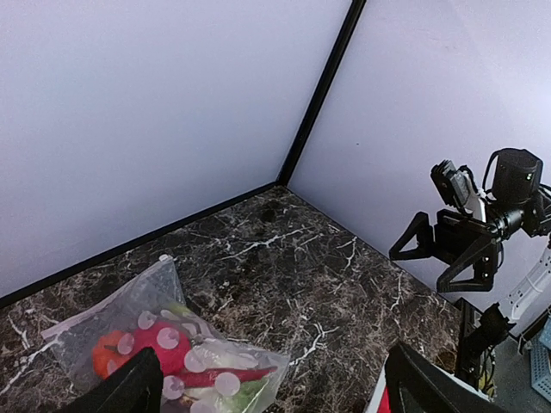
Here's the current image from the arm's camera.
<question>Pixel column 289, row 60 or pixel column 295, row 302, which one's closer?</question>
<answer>pixel column 295, row 302</answer>
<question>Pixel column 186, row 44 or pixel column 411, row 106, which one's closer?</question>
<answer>pixel column 186, row 44</answer>
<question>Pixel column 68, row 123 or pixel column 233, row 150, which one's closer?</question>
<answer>pixel column 68, row 123</answer>
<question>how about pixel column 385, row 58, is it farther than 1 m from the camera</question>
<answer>No</answer>
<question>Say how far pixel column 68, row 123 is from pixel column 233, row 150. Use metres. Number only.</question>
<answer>0.42</answer>
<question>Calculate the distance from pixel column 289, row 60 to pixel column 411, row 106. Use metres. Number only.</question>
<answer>0.36</answer>
